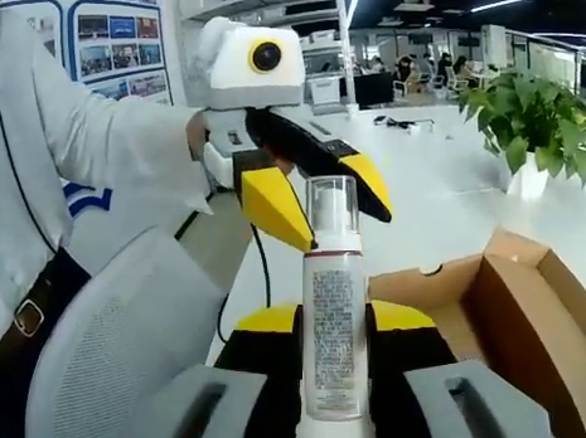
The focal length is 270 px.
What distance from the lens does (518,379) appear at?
0.554 ft

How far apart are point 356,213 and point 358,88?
2.80 metres

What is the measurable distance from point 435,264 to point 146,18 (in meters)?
2.41

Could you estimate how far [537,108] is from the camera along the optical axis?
0.31m

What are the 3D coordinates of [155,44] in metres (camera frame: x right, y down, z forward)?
(-1.196, -1.349, 1.615)

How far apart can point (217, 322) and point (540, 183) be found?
2.411ft

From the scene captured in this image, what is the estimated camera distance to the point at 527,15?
262.9cm

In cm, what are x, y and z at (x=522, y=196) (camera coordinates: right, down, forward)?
(53.8, -3.6, 45.6)

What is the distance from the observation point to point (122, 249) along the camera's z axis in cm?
31.8

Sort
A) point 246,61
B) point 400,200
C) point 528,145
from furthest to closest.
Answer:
point 400,200, point 528,145, point 246,61

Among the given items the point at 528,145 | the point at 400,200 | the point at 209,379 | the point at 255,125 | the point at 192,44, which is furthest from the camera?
the point at 192,44

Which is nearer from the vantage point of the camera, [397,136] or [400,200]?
[400,200]

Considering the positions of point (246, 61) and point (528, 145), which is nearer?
point (246, 61)

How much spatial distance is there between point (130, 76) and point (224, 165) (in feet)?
6.44

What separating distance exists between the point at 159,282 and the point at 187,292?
1.89 inches

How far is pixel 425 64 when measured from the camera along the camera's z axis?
16.255ft

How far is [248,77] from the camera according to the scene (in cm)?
16.6

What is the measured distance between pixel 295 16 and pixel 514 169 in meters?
3.48

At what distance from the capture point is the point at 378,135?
40.71 inches

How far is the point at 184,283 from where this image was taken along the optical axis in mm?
375

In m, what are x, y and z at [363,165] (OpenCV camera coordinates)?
(0.041, -0.031, 0.150)

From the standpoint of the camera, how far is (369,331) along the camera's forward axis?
10.3cm

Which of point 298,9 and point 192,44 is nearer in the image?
point 192,44
